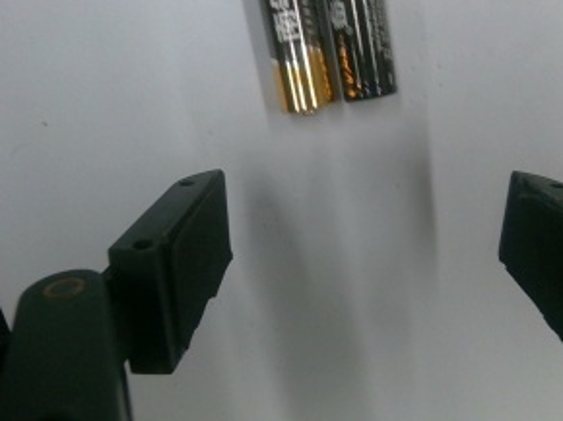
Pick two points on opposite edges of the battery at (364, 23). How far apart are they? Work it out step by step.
Real size ≈ 1.3 cm
Opposite edges: (330, 29), (384, 21)
Size in pixels = sqrt((384 - 330)^2 + (29 - 21)^2) = 55 px
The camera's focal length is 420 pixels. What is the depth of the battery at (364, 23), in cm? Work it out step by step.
Distance from the camera = focal length * real size / size in pixels = 420 * 1.3 / 55 = 9.9 cm
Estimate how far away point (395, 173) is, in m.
0.123
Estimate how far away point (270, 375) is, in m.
0.134
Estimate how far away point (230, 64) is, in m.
0.112
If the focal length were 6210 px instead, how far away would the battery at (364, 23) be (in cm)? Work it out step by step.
Distance from the camera = focal length * real size / size in pixels = 6210 * 1.3 / 55 = 146.8 cm
